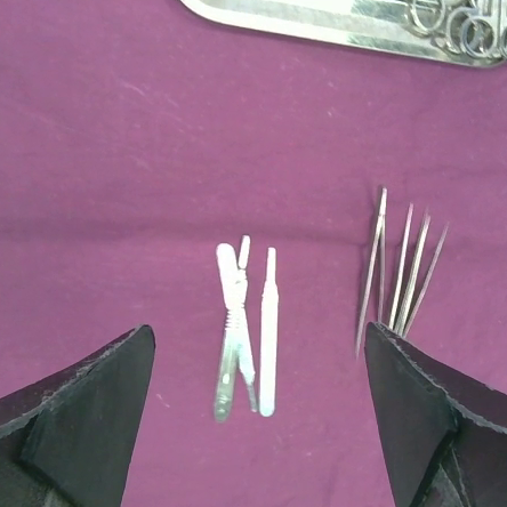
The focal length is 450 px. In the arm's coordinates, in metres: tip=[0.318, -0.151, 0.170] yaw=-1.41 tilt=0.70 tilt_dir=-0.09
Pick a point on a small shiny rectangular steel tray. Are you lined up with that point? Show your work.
Small shiny rectangular steel tray: pixel (362, 13)
Spot straight below the gripper: (222, 254)
Offset right in the picture ≈ 0.095 m
Offset up in the picture ≈ 0.158 m
Picture right, in the arm's axes = (cos(yaw), sin(yaw)) = (cos(-1.41), sin(-1.41)) = (0.160, -0.987)
Picture up, in the arm's axes = (-sin(yaw), cos(yaw)) = (0.987, 0.160)
Move = offset right × picture right + offset up × picture up = 0.095 × (0.160, -0.987) + 0.158 × (0.987, 0.160) = (0.171, -0.068) m
New position = tip + move = (0.318, -0.151) + (0.171, -0.068) = (0.489, -0.219) m
Distance to move = √(0.171² + (-0.068)²) = 0.184 m
Lined up (within 0.02 m)? 0.184 ≥ 0.02, so no
